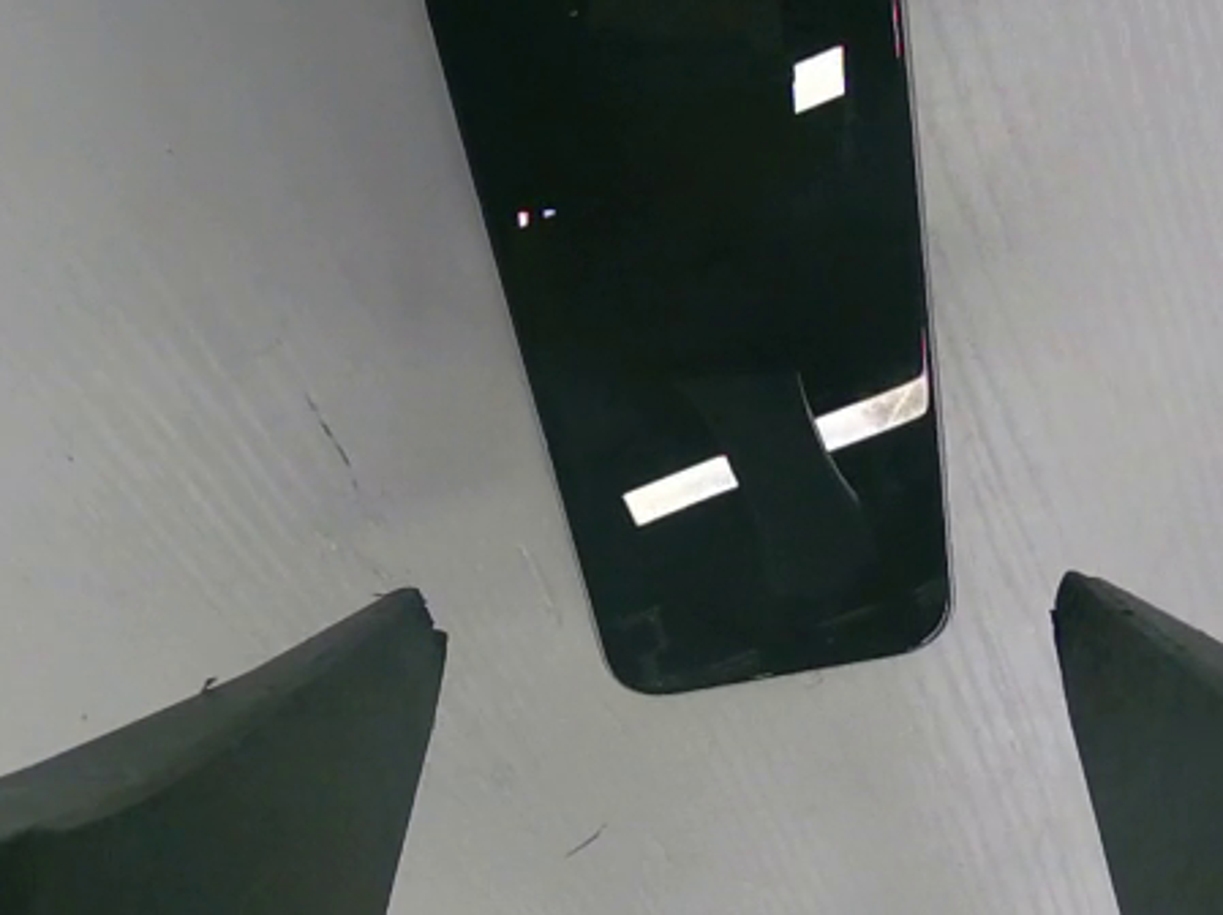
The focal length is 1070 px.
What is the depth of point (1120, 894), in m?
0.124
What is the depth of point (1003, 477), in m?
0.206
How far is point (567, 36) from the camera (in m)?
0.161
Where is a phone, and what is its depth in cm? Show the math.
Pixel: (685, 254)
Opposite edges: (510, 306), (920, 235)
Apparent size = √((920 − 510)² + (306 − 235)²) = 416 px
Physical size ≈ 7.0 cm
Depth = focal length × physical size / apparent size = 1070 × 7.0 / 416 = 18.0 cm
